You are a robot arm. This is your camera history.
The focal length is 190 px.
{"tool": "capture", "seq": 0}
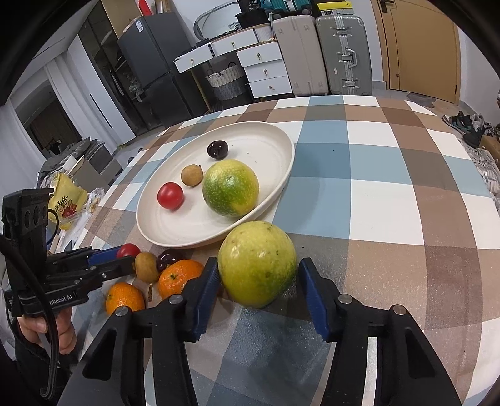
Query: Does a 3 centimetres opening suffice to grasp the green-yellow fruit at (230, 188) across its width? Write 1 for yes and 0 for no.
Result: 0
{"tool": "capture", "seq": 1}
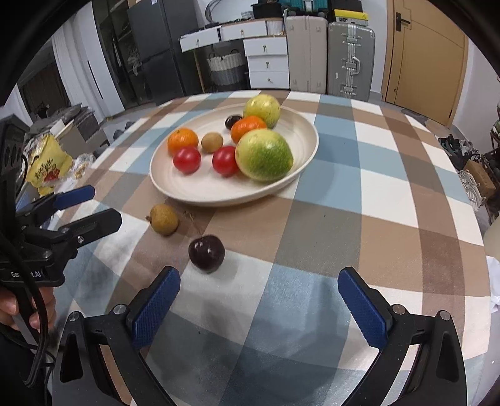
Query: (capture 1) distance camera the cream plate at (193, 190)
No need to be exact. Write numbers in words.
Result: twenty-two centimetres
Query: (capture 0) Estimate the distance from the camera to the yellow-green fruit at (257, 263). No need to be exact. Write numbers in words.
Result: ten centimetres
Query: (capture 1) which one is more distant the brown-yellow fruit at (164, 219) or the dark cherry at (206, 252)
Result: the brown-yellow fruit
